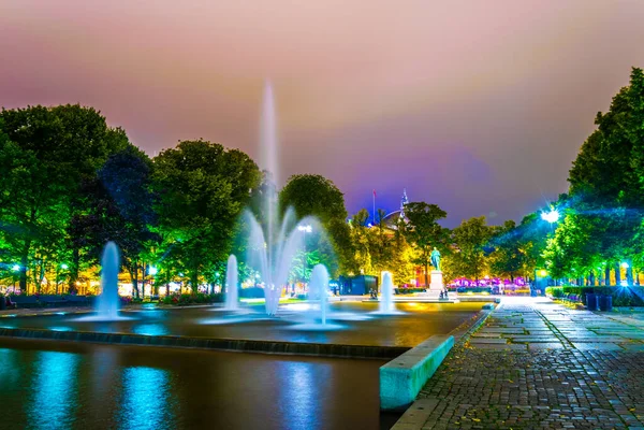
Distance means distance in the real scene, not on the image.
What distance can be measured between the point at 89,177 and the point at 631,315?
39935 mm

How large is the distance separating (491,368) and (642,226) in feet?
85.1

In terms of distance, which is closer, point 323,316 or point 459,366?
point 459,366

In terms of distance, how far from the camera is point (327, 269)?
67188mm

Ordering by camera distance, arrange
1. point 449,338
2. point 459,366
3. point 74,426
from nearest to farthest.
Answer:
point 74,426
point 459,366
point 449,338

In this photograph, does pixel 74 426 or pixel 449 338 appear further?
pixel 449 338

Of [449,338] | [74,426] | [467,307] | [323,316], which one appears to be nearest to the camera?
[74,426]

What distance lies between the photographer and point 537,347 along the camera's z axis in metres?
12.6

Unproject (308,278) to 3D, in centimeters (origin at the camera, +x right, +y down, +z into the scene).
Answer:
(-170, 809, 6575)

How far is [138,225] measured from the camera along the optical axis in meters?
44.1

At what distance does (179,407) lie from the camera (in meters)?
8.08

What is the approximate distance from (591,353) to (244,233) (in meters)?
41.8

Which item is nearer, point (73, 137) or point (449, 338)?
point (449, 338)

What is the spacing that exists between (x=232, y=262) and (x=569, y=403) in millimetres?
40414

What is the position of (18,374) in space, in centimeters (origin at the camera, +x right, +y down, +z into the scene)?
(-666, 350, 1141)

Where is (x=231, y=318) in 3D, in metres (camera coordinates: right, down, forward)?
(-4.54, 5.19, 26.02)

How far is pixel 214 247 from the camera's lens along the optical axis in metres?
47.4

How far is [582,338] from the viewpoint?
14.7 metres

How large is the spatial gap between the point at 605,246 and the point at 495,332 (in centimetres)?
2192

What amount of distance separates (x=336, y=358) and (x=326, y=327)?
6.77m

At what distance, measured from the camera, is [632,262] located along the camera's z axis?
3488 centimetres

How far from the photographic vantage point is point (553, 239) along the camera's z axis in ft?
173

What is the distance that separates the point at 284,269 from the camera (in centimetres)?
6025
